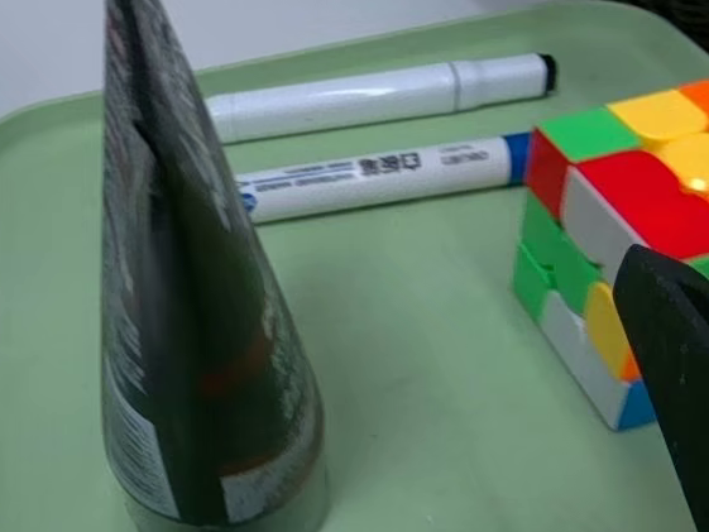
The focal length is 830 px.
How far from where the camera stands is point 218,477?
14.2 cm

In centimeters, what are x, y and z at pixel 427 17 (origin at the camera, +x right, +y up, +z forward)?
(3.1, 11.3, 39.2)

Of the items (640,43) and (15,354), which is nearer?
(15,354)

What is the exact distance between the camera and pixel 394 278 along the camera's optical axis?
10.31 inches

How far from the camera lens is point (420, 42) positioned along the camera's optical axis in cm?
34.9

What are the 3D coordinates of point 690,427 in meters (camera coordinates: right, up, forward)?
(0.042, -0.021, 0.111)

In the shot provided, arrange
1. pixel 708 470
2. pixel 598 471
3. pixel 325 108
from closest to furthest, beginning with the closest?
pixel 708 470 → pixel 598 471 → pixel 325 108

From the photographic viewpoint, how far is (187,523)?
15.4 cm

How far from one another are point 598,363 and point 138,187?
0.145 m

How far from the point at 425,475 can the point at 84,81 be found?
0.233 meters

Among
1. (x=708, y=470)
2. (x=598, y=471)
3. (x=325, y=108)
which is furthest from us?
(x=325, y=108)

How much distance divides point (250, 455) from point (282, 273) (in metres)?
0.124

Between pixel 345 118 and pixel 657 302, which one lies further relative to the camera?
pixel 345 118

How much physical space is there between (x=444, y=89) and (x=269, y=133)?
6.6 centimetres

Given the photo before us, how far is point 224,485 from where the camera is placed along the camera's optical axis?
0.144 meters

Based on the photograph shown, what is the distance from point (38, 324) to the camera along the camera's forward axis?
0.238 metres

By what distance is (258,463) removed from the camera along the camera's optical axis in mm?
143

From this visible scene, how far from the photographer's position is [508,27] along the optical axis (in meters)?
0.356

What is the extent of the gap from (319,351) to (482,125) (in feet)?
0.408

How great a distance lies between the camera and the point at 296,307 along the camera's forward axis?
250 mm

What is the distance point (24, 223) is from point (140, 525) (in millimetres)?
141

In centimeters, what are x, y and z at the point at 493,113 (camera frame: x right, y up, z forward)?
(5.0, 5.7, 32.4)

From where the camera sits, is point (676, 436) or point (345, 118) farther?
point (345, 118)
